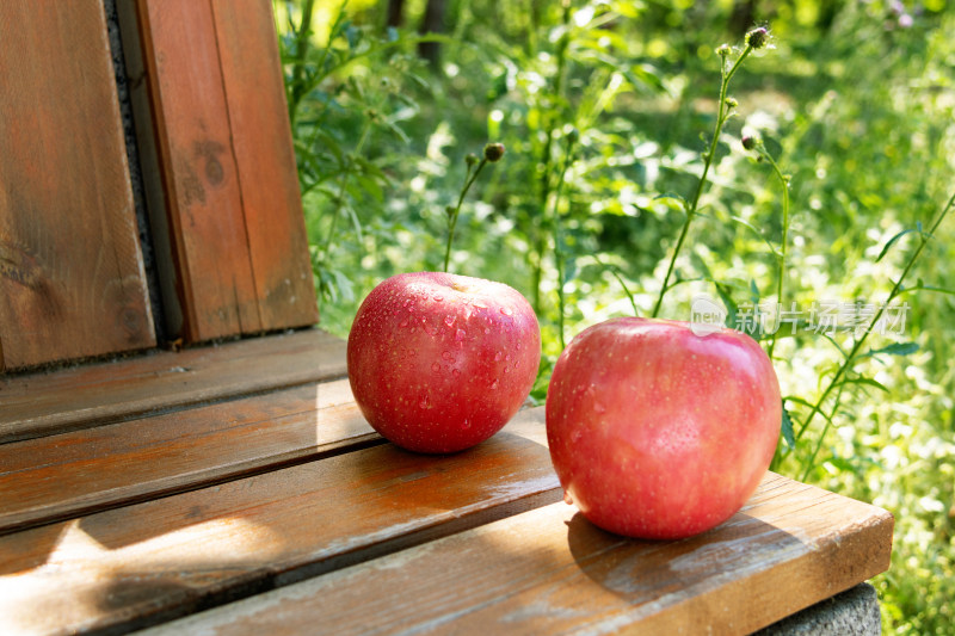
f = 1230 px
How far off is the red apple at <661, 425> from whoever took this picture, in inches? About 16.8 in.
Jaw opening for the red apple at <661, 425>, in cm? About 8.3 cm, judging by the image.
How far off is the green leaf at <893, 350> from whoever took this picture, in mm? I'd estimate 596 mm.
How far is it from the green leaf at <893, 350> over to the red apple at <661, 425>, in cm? I'd say 22.0 cm.
